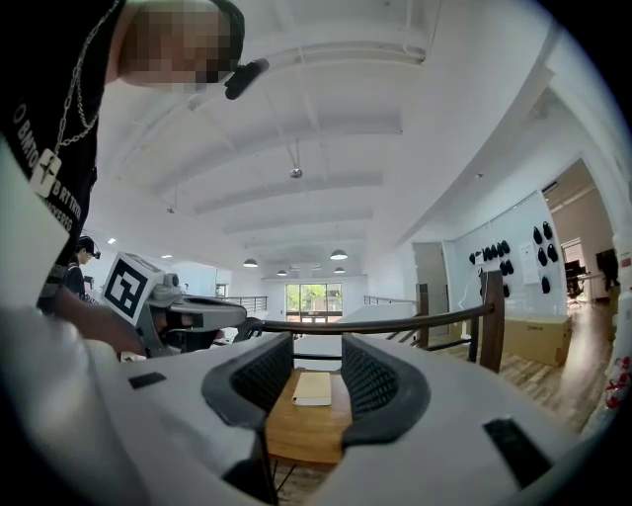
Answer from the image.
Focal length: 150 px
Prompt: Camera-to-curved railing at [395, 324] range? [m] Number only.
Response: 0.82

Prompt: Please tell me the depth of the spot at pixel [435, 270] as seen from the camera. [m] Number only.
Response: 3.01

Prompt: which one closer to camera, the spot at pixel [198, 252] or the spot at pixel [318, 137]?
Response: spot at pixel [318, 137]

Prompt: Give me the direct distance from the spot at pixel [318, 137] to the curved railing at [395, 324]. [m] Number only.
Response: 2.53

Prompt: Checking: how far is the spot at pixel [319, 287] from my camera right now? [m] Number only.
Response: 5.85

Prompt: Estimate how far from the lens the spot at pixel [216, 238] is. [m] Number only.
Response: 4.88

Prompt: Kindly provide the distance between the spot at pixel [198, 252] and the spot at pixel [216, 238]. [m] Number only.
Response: 0.82

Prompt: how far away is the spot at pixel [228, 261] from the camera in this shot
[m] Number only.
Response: 5.26

